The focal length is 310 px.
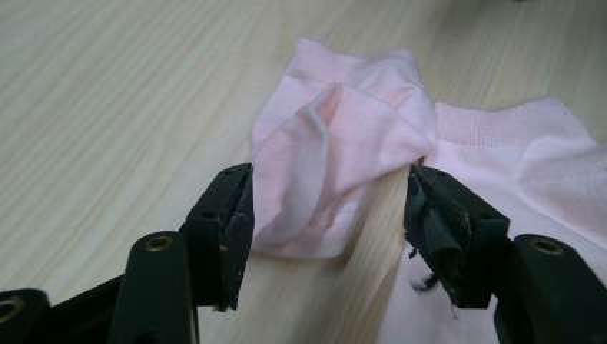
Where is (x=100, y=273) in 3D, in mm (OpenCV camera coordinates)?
(-86, 43, 130)

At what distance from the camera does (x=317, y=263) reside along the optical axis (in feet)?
0.425

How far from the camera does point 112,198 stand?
0.144 meters

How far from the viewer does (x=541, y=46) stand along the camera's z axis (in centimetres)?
17.5

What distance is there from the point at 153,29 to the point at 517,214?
8.69 inches

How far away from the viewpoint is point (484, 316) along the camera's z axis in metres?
0.119

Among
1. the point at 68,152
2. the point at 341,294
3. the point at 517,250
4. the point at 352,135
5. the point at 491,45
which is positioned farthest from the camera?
the point at 491,45

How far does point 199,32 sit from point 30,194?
0.123 meters

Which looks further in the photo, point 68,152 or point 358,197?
point 68,152

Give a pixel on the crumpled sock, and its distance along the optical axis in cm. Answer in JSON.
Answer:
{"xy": [344, 151], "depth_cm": 10.3}

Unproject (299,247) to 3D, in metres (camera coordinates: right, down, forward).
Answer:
(-0.002, 0.030, 0.125)

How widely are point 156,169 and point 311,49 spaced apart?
105 mm

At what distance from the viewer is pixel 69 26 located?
0.192 metres

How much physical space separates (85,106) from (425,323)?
0.195 metres

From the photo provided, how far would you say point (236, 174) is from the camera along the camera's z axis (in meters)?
0.086

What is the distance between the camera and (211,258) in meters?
0.069

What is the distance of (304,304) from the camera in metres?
0.123

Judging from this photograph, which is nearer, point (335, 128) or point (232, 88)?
point (335, 128)
